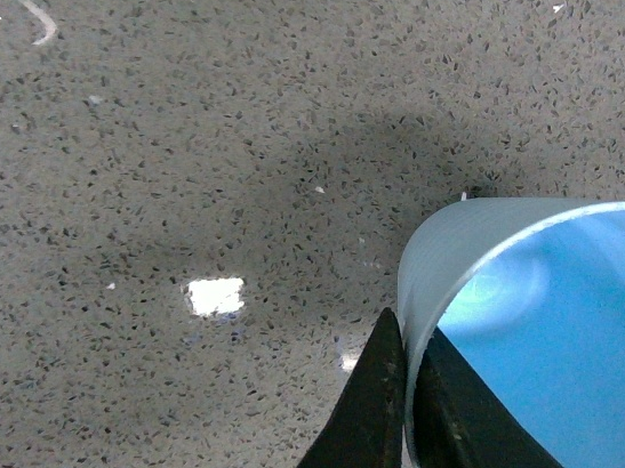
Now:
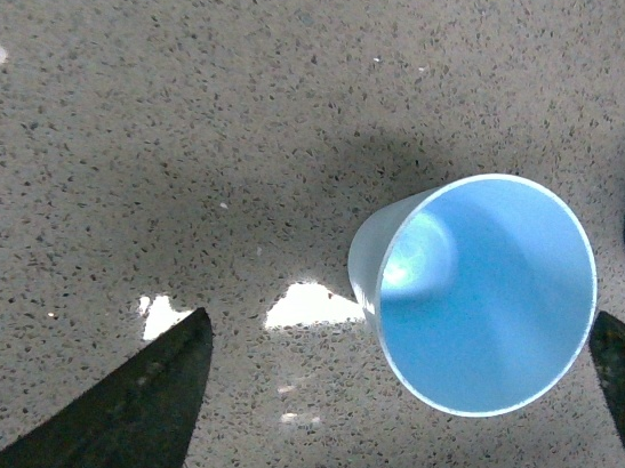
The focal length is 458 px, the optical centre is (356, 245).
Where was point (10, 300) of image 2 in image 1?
[84, 309]
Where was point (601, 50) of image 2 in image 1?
out of view
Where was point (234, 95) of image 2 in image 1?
[330, 52]
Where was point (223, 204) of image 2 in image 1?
[320, 188]
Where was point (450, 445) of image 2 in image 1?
hidden
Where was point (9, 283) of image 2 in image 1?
[82, 290]
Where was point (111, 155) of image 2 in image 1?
[187, 134]
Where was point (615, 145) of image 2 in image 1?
out of view
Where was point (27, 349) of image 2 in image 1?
[106, 364]
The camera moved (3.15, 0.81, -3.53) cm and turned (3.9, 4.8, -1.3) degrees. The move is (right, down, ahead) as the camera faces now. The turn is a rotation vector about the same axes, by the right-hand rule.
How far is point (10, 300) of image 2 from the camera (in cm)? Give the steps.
Same point in image 1: (84, 309)
Lens distortion: small
With the camera's turn undone = (84, 309) rotated by (-3.9, -4.8, 1.3) degrees = (24, 339)
Disparity in y = 339 − 300 = 39 px
Pixels from centre = 339 − 245 = 94 px
Depth = (focal length × move down − pixels from centre × move ahead) / disparity = (458 × 0.81 − 94 × (-3.53)) / 39 = (370.98 − (-331.82)) / 39 = 702.8 / 39 = 18.0 cm
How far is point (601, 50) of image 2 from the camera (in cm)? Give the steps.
Same point in image 1: out of view, so can't triangulate
Depth ≈ 24.1 cm
